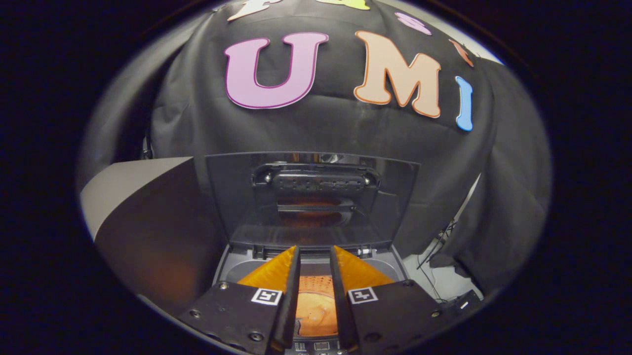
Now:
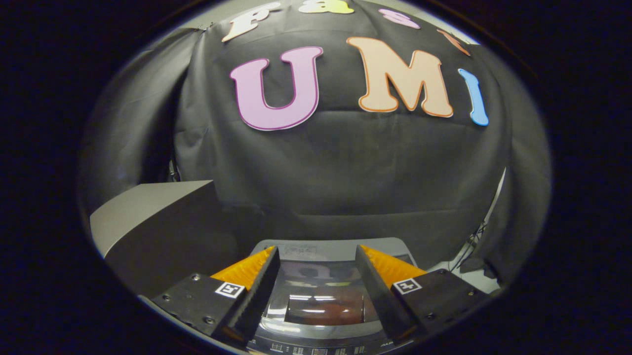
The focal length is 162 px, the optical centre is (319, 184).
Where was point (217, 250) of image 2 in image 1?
[196, 236]
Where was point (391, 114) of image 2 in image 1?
[382, 106]
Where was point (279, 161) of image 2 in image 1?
[260, 141]
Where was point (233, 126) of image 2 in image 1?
[217, 103]
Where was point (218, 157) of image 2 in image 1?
[196, 134]
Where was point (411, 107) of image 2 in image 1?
[402, 103]
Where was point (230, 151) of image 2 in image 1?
[209, 128]
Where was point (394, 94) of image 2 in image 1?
[389, 89]
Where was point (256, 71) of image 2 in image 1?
[253, 49]
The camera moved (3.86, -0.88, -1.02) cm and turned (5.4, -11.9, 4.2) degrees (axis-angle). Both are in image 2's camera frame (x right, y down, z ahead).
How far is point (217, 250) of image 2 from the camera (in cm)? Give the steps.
Same point in image 1: (196, 236)
Lens distortion: too large to triangulate
Depth by eye ~ 24.4 cm
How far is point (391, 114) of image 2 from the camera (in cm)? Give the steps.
Same point in image 1: (382, 106)
Lens distortion: too large to triangulate
Depth by eye ~ 36.4 cm
